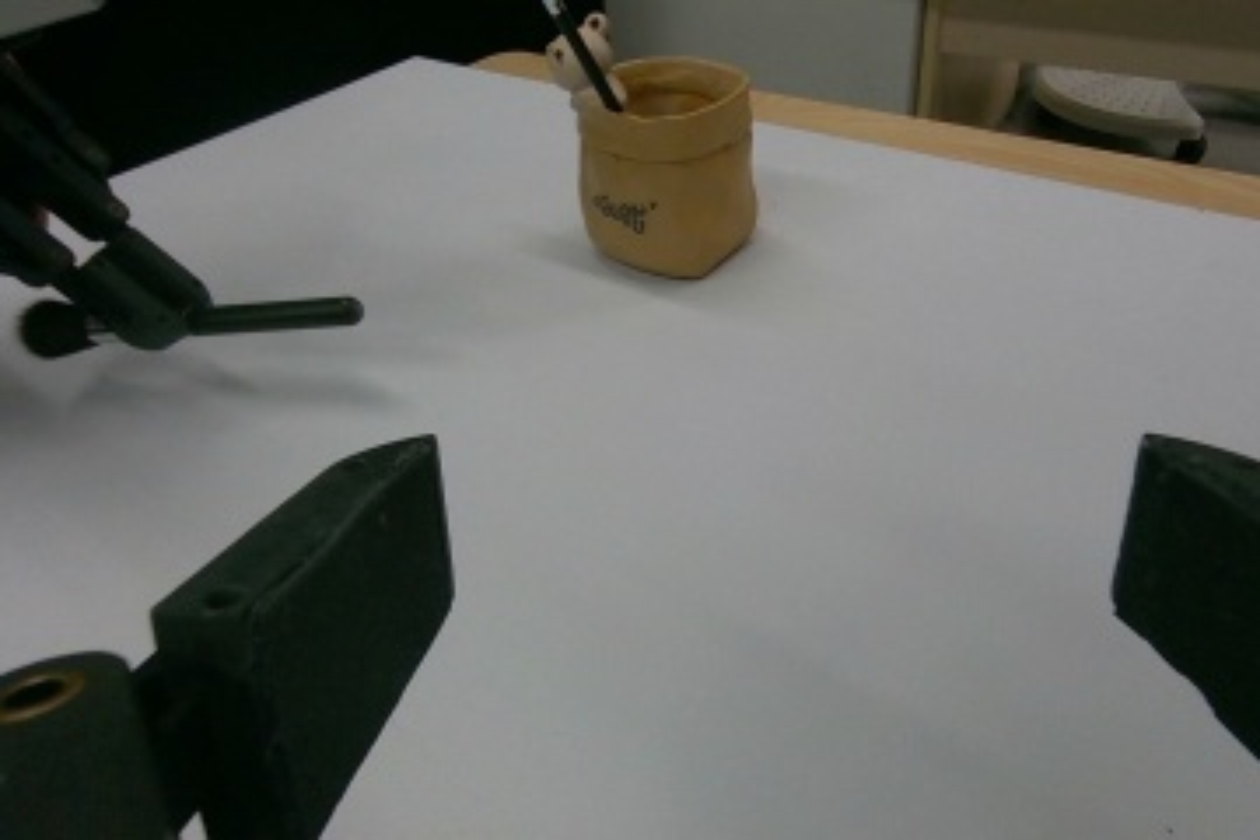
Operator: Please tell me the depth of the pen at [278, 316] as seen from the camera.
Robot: 11.6 inches.
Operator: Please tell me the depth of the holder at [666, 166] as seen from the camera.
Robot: 12.5 inches.
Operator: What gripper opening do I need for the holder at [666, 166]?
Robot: 3.1 inches.
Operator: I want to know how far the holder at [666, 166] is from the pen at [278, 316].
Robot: 6.5 inches.
